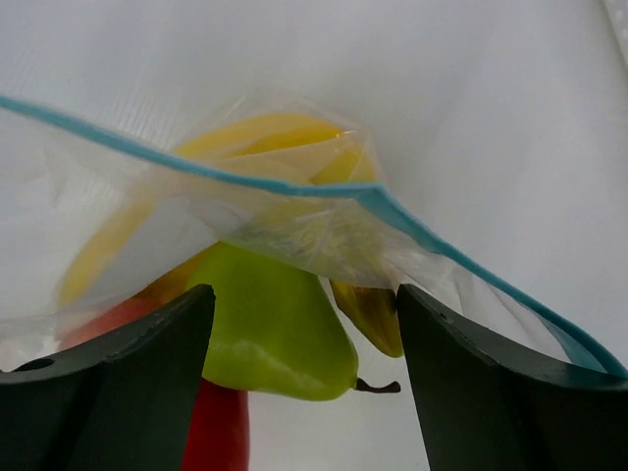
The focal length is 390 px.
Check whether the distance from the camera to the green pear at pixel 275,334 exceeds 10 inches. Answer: no
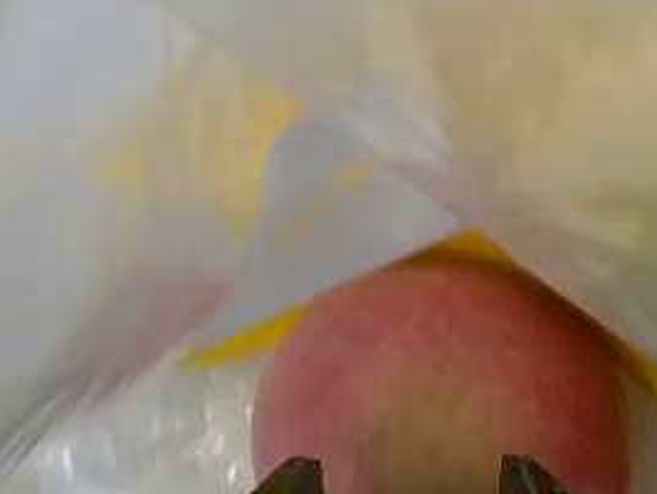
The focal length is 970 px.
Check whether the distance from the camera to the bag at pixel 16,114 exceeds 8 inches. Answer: yes
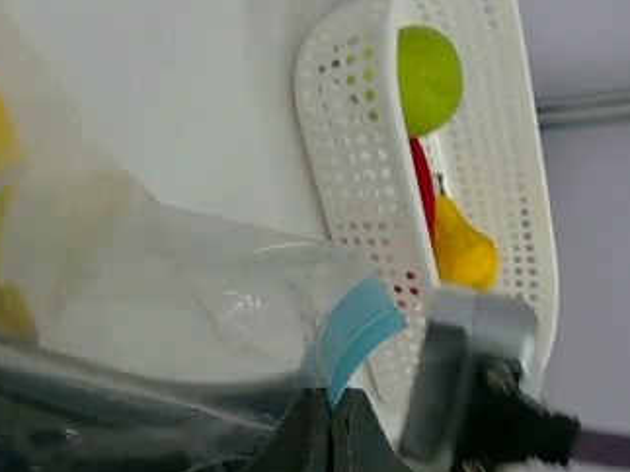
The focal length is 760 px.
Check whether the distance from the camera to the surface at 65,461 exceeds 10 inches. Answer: no
